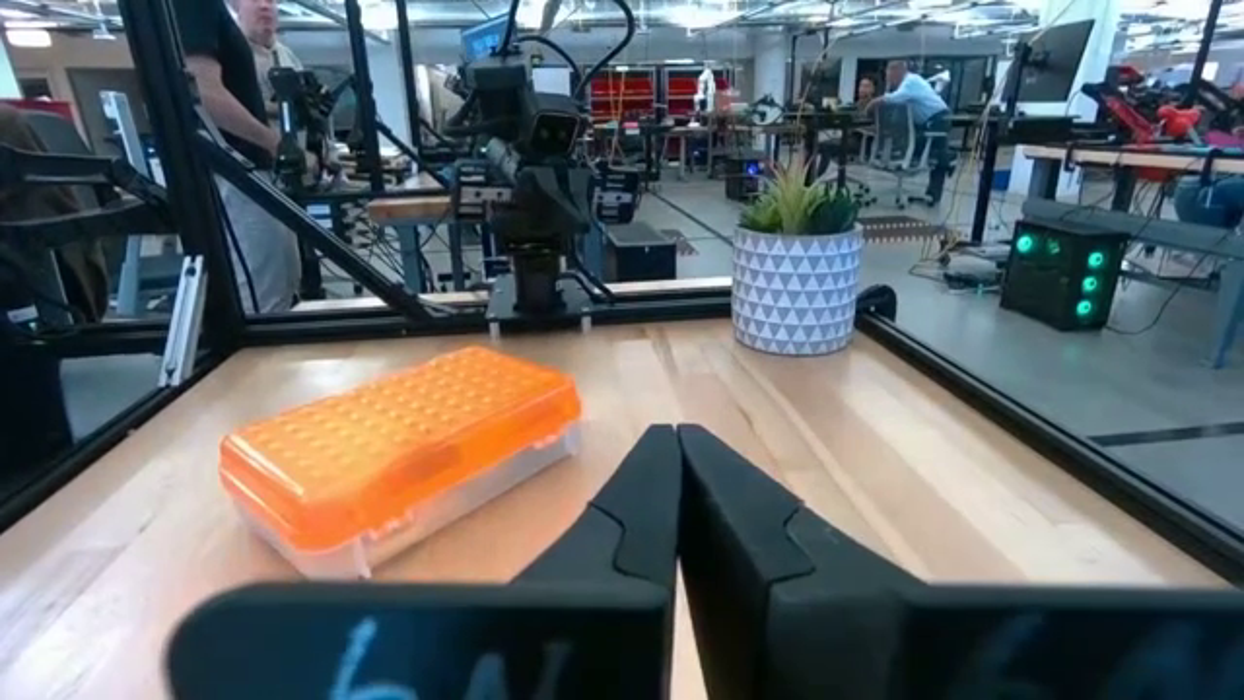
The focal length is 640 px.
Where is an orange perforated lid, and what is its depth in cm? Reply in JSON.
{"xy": [331, 467], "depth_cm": 35.1}
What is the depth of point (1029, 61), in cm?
335.5
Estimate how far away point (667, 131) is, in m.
4.564
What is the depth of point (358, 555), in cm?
35.0
